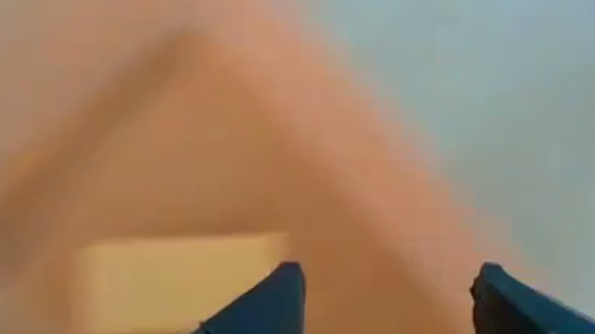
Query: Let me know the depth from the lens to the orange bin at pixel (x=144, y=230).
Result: 0.177 m.
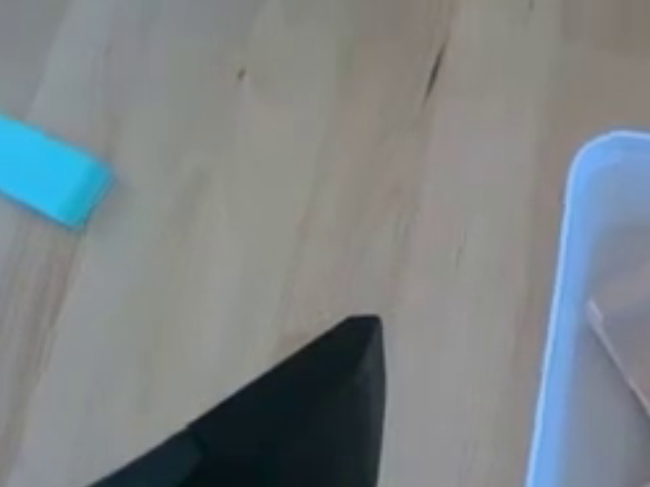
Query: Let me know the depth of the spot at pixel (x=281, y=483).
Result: 0.069 m.
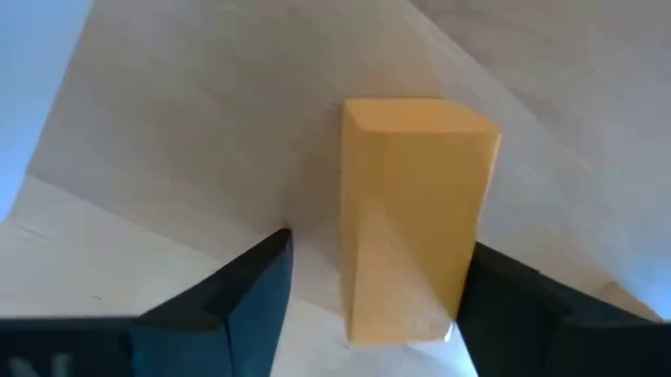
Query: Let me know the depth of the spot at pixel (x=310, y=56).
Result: 0.085 m.
